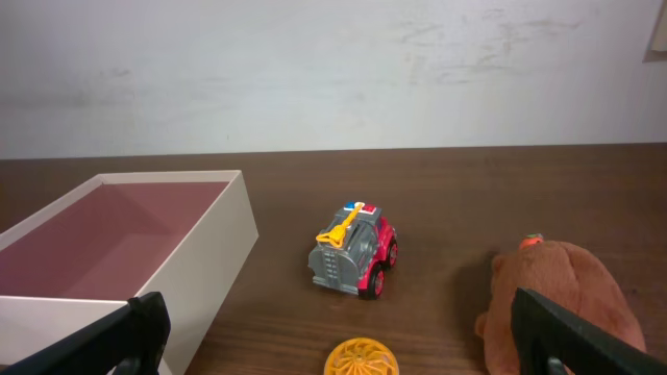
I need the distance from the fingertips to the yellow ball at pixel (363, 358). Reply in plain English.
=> My estimate: 170 mm.
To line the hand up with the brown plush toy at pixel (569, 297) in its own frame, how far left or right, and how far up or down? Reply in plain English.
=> The gripper should go 145 mm to the right and 75 mm down.
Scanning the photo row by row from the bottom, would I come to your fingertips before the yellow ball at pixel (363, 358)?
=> No.
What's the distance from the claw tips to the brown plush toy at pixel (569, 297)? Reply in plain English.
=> It's 184 mm.
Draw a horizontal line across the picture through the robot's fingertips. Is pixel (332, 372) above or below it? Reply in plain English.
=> Pixel (332, 372) appears below the robot's fingertips in the picture.
